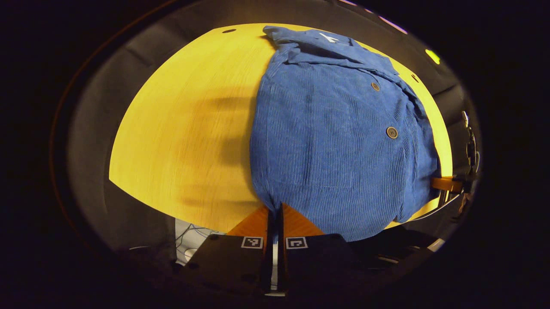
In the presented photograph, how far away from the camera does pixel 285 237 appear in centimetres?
7.3

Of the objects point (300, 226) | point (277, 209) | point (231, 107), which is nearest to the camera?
point (300, 226)

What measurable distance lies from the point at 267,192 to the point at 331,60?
0.277 metres

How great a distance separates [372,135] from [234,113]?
0.664ft

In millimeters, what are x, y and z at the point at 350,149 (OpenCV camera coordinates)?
(97, -13, 156)

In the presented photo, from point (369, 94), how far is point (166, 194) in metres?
0.381

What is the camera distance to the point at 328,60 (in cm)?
17.8

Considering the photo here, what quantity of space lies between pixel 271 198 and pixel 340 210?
0.084 meters

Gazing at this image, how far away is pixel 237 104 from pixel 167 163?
0.491 ft

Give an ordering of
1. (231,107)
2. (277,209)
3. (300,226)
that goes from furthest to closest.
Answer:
(231,107), (277,209), (300,226)

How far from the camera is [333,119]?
15.9cm

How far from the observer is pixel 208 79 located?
193 mm

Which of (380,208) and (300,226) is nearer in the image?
(300,226)

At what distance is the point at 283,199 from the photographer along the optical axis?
0.139m

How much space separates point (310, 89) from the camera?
16.9 centimetres

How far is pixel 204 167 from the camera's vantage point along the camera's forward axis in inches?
6.50

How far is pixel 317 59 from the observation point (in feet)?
0.587

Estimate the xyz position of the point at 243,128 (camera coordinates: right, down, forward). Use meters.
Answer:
(-0.040, -0.045, 0.173)

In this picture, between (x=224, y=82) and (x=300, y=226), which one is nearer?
(x=300, y=226)

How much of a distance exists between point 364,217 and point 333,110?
0.166m

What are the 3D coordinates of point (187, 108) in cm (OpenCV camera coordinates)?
(-14.3, -9.4, 18.2)

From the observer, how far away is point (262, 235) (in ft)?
0.253
